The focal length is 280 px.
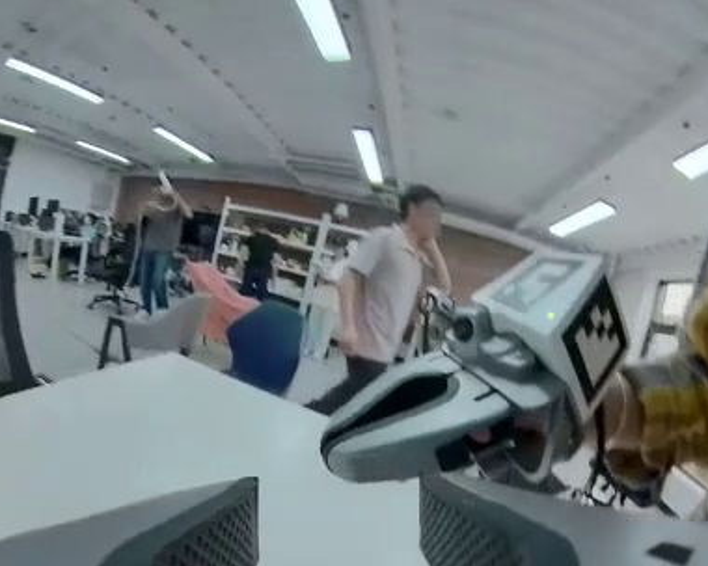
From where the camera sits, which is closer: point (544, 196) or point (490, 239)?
point (544, 196)

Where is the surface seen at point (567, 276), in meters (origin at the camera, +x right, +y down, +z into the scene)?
(0.123, -0.008, 0.145)

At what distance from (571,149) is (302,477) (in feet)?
11.699

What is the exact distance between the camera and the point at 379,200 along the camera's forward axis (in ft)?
16.164

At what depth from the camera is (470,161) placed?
3.496m

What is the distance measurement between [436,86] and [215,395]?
303.8cm

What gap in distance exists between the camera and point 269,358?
129.8 cm

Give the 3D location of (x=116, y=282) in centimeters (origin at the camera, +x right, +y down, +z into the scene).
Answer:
(-307.4, -14.3, 301.9)

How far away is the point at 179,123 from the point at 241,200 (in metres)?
1.692

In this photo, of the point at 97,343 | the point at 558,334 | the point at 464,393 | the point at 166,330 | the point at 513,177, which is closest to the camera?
the point at 558,334

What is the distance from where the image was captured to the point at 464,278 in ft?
15.589

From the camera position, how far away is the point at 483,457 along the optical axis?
0.415ft

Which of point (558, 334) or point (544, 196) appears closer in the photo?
point (558, 334)

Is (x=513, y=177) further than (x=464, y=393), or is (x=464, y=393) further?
(x=513, y=177)

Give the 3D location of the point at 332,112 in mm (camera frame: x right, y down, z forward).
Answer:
(-234, -2096, 3309)

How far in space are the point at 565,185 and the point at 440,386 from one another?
12.887ft

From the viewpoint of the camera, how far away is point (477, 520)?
5.3 centimetres

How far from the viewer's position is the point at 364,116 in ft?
10.605

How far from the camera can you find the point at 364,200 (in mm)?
5055

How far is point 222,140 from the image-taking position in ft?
14.632

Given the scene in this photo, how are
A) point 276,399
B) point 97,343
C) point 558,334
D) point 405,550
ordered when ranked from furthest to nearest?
point 97,343 → point 276,399 → point 405,550 → point 558,334

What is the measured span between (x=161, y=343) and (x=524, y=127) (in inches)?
136.56

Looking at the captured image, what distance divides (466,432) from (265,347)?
130.6 centimetres
